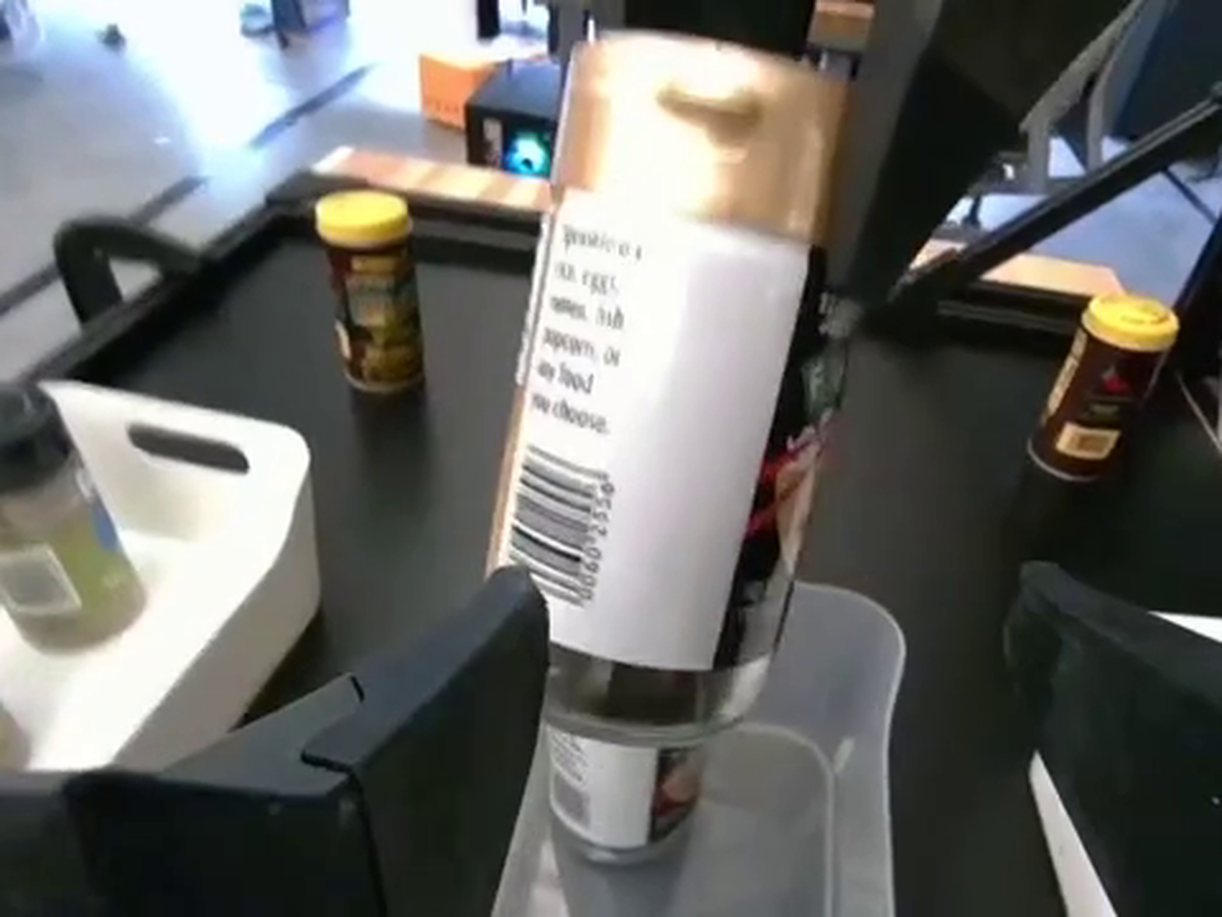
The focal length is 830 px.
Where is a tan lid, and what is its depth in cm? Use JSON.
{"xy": [701, 118], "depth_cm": 11.6}
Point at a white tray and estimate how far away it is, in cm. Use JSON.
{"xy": [187, 500], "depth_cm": 37.7}
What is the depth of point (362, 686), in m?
0.071
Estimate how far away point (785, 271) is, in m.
0.122
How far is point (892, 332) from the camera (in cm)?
65.4
